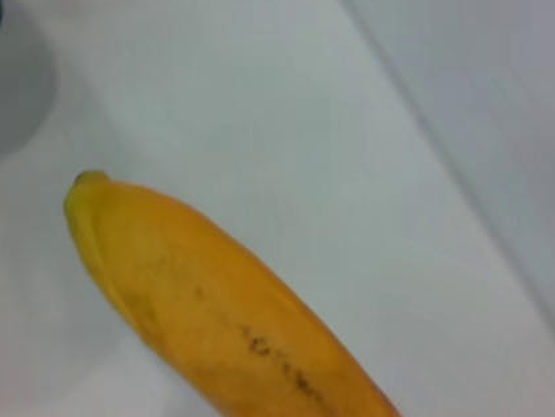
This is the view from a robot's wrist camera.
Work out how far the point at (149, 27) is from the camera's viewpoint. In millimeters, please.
around 420 millimeters
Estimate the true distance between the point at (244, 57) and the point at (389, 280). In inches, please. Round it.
around 6 inches
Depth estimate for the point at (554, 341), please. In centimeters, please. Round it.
around 43 centimeters
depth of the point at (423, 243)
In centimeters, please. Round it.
around 42 centimeters
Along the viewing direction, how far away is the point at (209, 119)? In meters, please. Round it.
around 0.41 meters
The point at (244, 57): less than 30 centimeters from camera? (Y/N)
N
